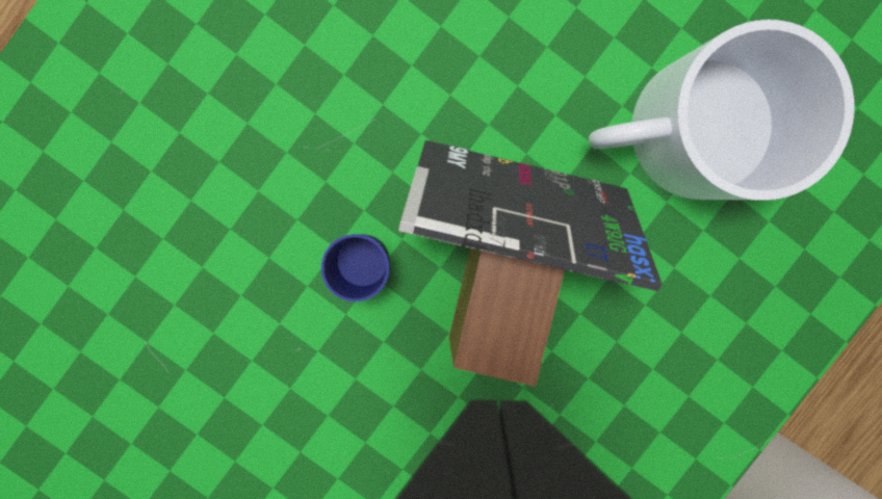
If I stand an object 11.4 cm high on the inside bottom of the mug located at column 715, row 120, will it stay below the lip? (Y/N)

N

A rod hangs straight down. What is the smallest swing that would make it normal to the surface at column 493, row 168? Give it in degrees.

approx. 62 degrees

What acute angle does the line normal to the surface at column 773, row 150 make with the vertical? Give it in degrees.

approx. 89 degrees

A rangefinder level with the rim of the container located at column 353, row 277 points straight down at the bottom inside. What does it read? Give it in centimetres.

approx. 4.1 cm

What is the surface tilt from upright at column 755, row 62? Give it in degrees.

approx. 0 degrees

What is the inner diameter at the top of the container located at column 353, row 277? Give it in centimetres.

approx. 3.5 cm

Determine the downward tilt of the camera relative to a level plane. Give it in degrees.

approx. 86 degrees

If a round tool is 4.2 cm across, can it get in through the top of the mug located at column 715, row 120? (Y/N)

Y

